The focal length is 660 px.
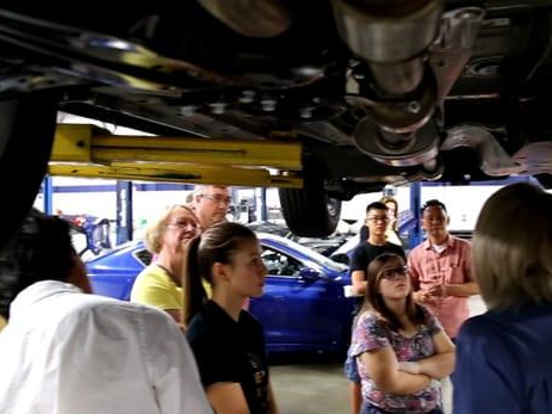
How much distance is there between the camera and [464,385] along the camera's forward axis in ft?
3.89

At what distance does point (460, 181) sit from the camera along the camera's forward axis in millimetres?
3141

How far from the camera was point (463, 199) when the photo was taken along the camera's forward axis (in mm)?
9952

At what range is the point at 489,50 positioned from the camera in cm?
125

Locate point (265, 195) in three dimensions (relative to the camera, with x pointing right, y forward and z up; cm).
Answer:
(-19, 1173, 21)

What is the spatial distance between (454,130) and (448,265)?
5.58ft

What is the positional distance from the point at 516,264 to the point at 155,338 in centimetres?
69

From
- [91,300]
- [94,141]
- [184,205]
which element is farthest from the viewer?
[184,205]

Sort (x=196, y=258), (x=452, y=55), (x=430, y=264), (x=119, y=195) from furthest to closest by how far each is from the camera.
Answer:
1. (x=119, y=195)
2. (x=430, y=264)
3. (x=196, y=258)
4. (x=452, y=55)

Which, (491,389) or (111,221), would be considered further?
(111,221)

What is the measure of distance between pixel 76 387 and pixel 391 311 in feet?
5.09

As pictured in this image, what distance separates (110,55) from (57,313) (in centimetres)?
61

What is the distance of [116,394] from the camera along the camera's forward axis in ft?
3.93

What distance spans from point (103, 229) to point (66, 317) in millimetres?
9769

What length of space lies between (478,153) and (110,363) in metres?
1.60

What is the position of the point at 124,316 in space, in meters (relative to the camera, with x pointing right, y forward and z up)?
(-0.28, 1.23, -0.20)

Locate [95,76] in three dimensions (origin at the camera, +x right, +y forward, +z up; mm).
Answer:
(-219, 819, 158)

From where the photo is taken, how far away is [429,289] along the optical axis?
134 inches

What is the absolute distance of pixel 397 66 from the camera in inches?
33.7

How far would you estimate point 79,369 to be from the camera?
1.17m

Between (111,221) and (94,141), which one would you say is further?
(111,221)

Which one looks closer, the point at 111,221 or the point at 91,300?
the point at 91,300

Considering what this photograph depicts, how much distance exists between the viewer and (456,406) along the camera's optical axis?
122cm
